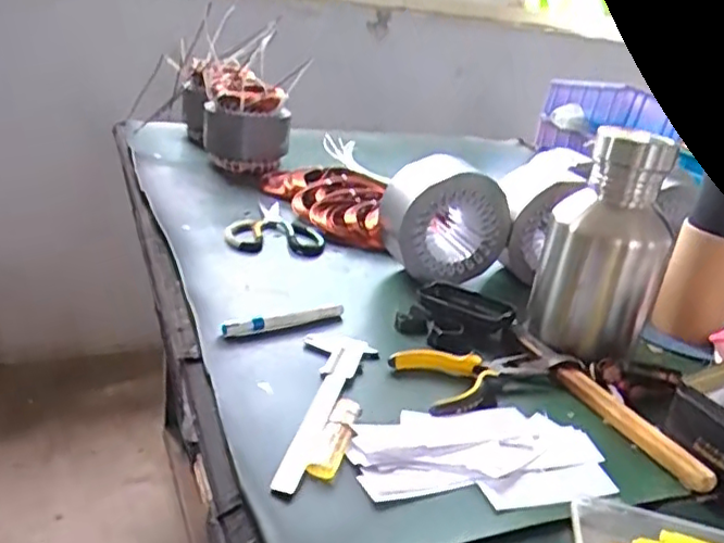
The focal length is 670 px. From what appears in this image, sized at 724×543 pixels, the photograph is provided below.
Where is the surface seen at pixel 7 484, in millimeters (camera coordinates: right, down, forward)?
(-759, 457, 1444)

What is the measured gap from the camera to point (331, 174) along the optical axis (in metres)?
1.14

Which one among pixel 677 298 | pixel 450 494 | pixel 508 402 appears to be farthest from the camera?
pixel 677 298

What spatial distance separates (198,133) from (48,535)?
832 mm

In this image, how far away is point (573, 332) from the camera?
2.361ft

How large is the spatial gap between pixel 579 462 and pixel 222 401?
30.0cm

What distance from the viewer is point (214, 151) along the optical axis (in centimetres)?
121.7

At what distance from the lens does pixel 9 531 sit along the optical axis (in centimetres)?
130.0

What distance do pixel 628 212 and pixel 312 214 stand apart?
1.558 feet

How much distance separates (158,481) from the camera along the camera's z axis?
1.51 meters

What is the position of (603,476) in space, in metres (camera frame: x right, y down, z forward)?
(0.195, 0.165, 0.543)

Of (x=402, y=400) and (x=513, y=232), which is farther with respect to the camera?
(x=513, y=232)

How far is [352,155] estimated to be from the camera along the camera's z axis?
1446 millimetres

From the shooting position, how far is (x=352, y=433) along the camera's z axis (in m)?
0.55

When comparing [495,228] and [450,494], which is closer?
[450,494]

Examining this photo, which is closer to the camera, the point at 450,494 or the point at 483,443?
the point at 450,494

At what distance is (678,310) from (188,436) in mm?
588

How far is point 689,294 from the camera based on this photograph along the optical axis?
0.79m

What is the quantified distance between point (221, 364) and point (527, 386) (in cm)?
30.2

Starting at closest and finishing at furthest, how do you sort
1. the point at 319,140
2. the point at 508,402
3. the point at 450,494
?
the point at 450,494
the point at 508,402
the point at 319,140

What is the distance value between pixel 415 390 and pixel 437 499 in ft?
0.53

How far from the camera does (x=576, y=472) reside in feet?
1.77

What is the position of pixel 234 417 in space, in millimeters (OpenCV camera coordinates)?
(-104, 119, 549)
